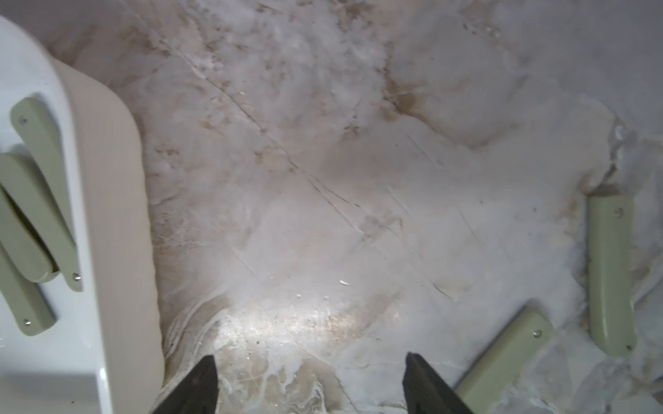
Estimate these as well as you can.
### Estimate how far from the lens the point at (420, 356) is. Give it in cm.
~9.2 cm

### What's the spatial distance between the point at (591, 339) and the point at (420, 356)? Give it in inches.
~7.2 in

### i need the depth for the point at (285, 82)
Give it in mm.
~174 mm

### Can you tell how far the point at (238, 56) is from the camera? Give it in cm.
~17.2 cm

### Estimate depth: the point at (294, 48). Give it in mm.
~172 mm

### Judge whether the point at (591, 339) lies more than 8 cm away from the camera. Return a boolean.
true

